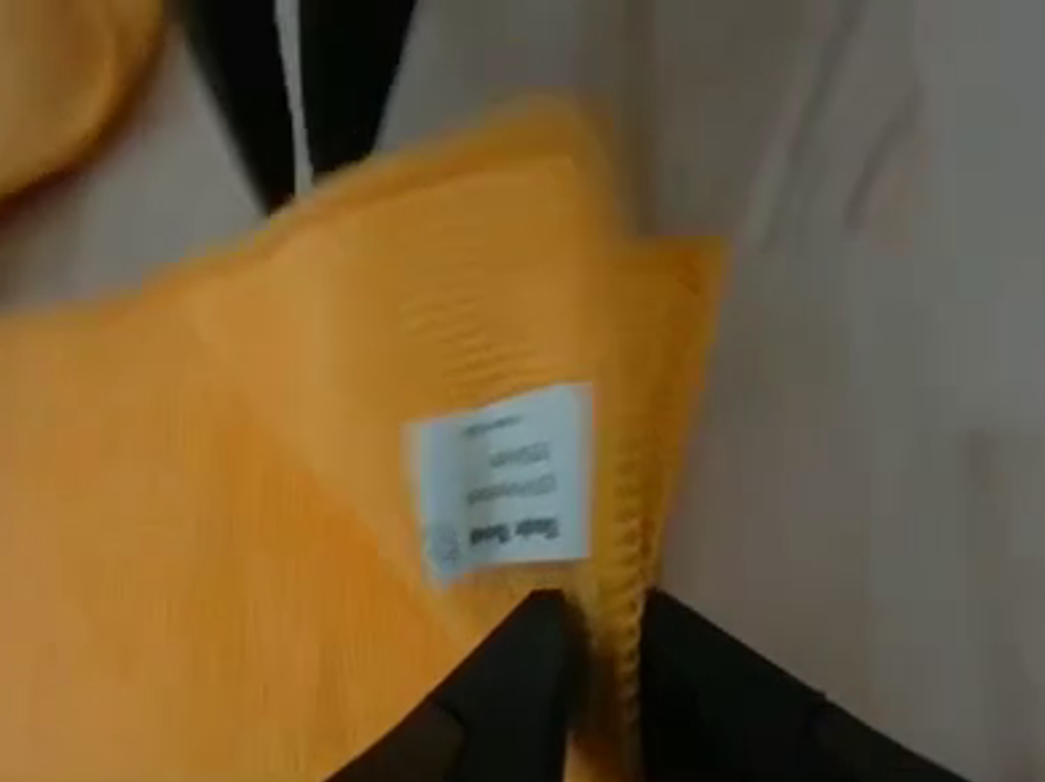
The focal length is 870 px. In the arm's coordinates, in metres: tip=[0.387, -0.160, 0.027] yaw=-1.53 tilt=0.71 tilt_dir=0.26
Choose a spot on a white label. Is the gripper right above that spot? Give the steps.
White label: at (505, 483)
Going straight down, the gripper lands at: (628, 666)
Offset right in the image ≈ -0.013 m
Offset up in the image ≈ 0.020 m
Image right, in the arm's axes = (cos(yaw), sin(yaw)) = (cos(-1.53), sin(-1.53)) = (0.041, -0.999)
Image up, in the arm's axes = (-sin(yaw), cos(yaw)) = (0.999, 0.041)
Move = offset right × image right + offset up × image up = -0.013 × (0.041, -0.999) + 0.020 × (0.999, 0.041) = (0.019, 0.014) m
New position = tip + move = (0.387, -0.160) + (0.019, 0.014) = (0.406, -0.146) m
Distance to move = √(0.019² + 0.014²) = 0.024 m
Lined up (within 0.02 m)? 0.024 ≥ 0.02, so no
